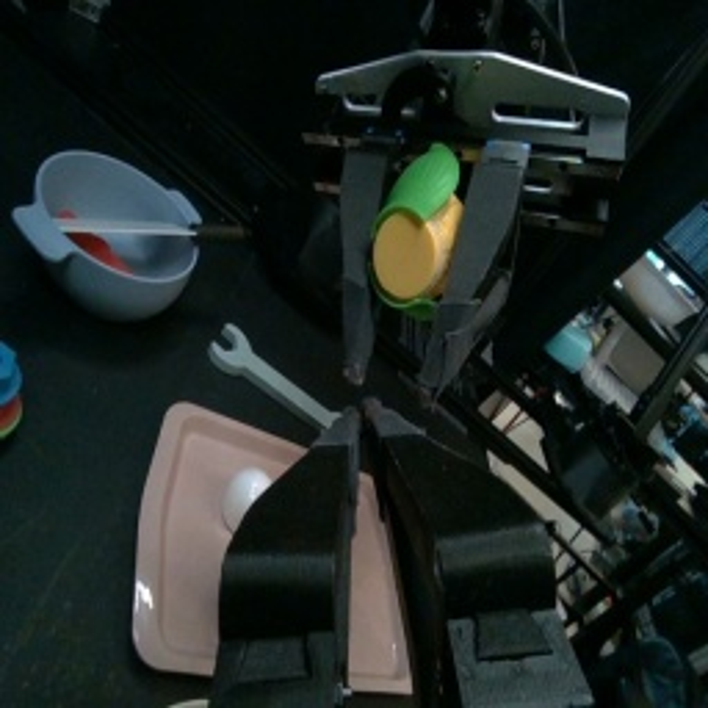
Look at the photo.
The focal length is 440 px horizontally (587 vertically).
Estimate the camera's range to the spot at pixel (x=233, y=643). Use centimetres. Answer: Looks like 6.9 centimetres.
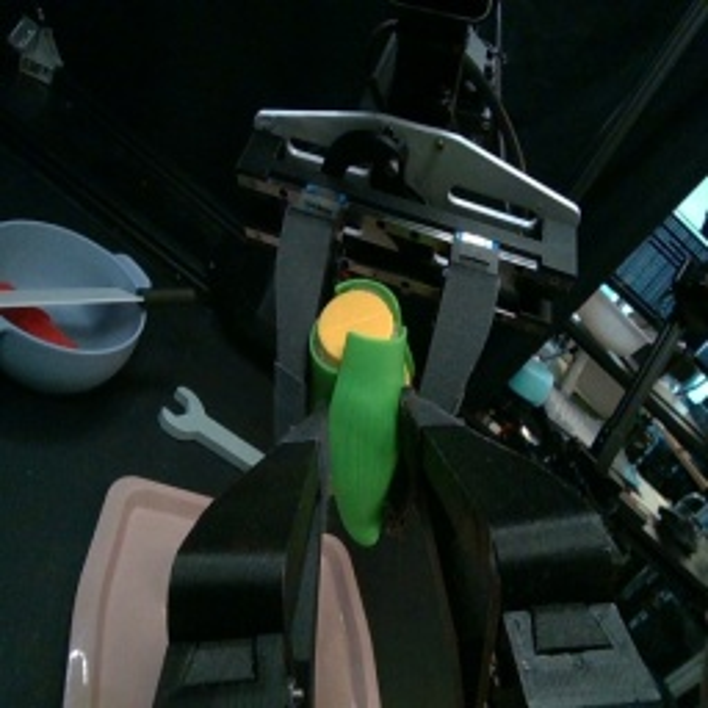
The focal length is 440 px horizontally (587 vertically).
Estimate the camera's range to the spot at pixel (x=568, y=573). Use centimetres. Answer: Looks like 7.1 centimetres.
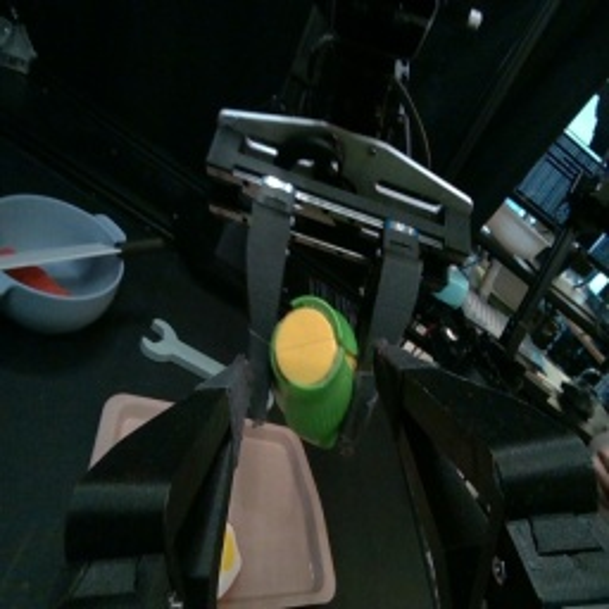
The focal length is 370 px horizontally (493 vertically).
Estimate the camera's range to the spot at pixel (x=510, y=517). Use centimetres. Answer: Looks like 7.1 centimetres.
